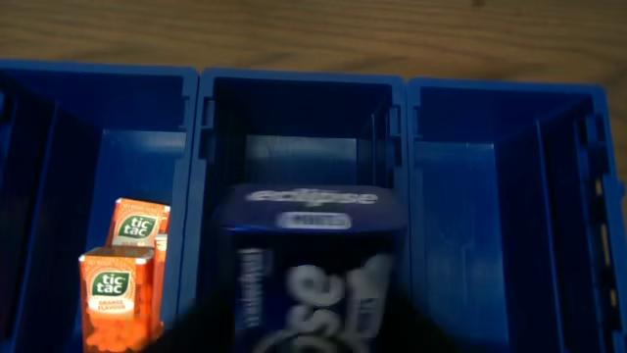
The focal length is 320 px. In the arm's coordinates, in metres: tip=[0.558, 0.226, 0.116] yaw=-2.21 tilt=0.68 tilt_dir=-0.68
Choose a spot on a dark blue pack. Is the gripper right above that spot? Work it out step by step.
Dark blue pack: pixel (305, 265)
Spot straight below the gripper: (312, 278)
Error right in the picture ≈ -0.003 m
Error up in the picture ≈ 0.005 m
Picture right, in the arm's axes = (cos(yaw), sin(yaw)) = (cos(-2.21), sin(-2.21)) = (-0.597, -0.803)
Picture up, in the arm's axes = (-sin(yaw), cos(yaw)) = (0.803, -0.597)
Move = error right × picture right + error up × picture up = -0.003 × (-0.597, -0.803) + 0.005 × (0.803, -0.597) = (0.006, -0.001) m
New position = tip + move = (0.558, 0.226) + (0.006, -0.001) = (0.564, 0.225) m
Length of the move = √(0.006² + (-0.001)²) = 0.006 m
Lined up (within 0.02 m)? 0.006 < 0.02, so yes
